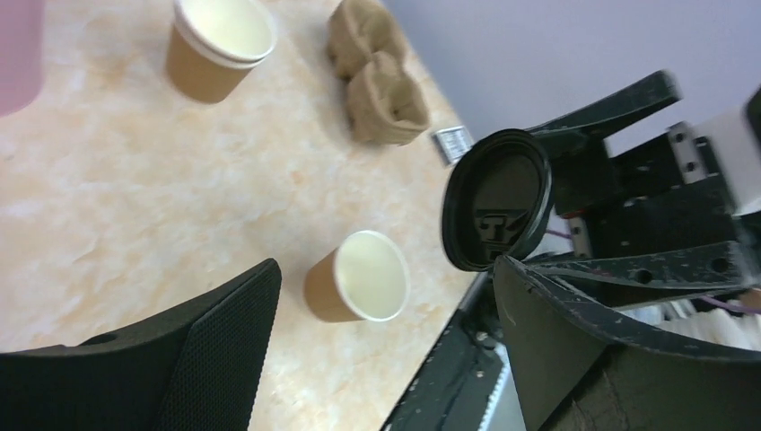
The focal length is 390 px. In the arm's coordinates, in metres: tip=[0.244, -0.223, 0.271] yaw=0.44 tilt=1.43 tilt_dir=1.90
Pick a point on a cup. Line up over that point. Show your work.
Cup: pixel (357, 280)
Where the gripper would land: (200, 358)
Offset right in the image ≈ 0.128 m
Offset up in the image ≈ 0.087 m
Image right, in the arm's axes = (cos(yaw), sin(yaw)) = (cos(0.44), sin(0.44)) = (0.905, 0.426)
Image up, in the arm's axes = (-sin(yaw), cos(yaw)) = (-0.426, 0.905)
Move = offset right × image right + offset up × image up = 0.128 × (0.905, 0.426) + 0.087 × (-0.426, 0.905) = (0.079, 0.133) m
Goal = tip + move = (0.244, -0.223) + (0.079, 0.133) = (0.323, -0.090) m
Length of the move = √(0.079² + 0.133²) = 0.155 m
Lined up already (within 0.02 m)? 0.155 ≥ 0.02, so no
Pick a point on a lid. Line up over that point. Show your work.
Lid: pixel (498, 201)
Where the gripper would land: (200, 358)
Offset right in the image ≈ 0.090 m
Offset up in the image ≈ 0.067 m
Image right, in the arm's axes = (cos(yaw), sin(yaw)) = (cos(0.44), sin(0.44)) = (0.905, 0.426)
Image up, in the arm's axes = (-sin(yaw), cos(yaw)) = (-0.426, 0.905)
Move = offset right × image right + offset up × image up = 0.090 × (0.905, 0.426) + 0.067 × (-0.426, 0.905) = (0.053, 0.099) m
Goal = tip + move = (0.244, -0.223) + (0.053, 0.099) = (0.297, -0.124) m
Length of the move = √(0.053² + 0.099²) = 0.112 m
Lined up already (within 0.02 m)? 0.112 ≥ 0.02, so no
